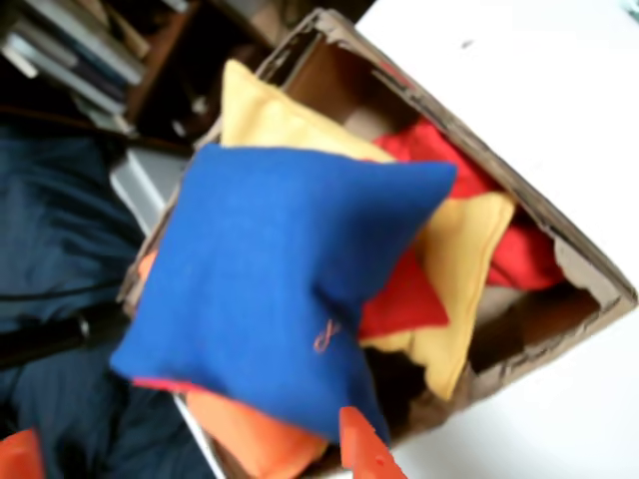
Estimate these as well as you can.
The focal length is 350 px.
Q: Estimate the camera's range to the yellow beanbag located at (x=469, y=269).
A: 136 millimetres
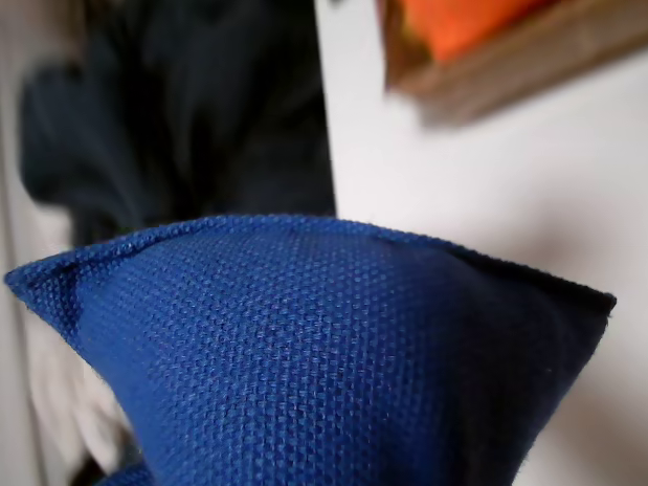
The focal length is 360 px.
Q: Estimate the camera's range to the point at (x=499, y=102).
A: 228 millimetres
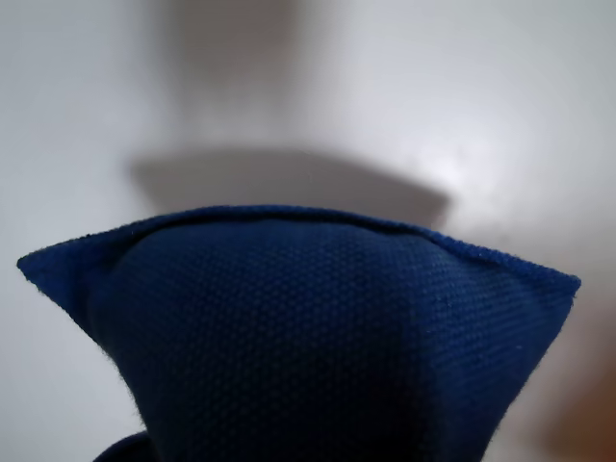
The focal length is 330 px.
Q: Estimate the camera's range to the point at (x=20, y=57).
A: 114 millimetres
